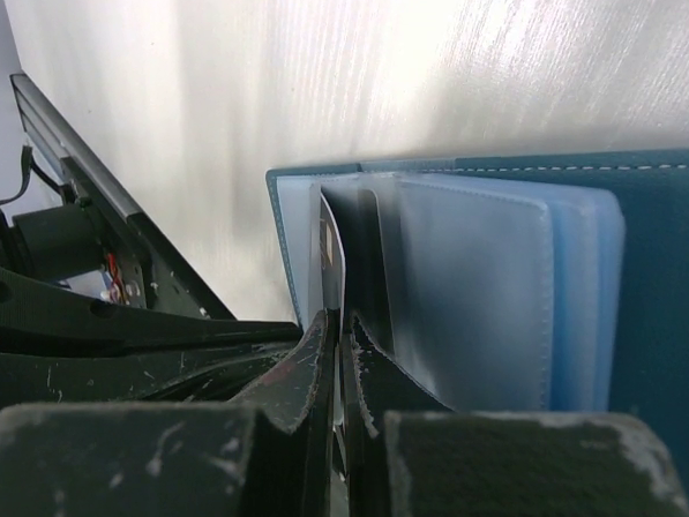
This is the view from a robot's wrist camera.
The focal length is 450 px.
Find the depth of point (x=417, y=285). around 137 mm
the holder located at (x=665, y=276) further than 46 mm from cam yes
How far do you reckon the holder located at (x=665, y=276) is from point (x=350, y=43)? around 102 mm
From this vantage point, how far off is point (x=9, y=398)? around 126 mm
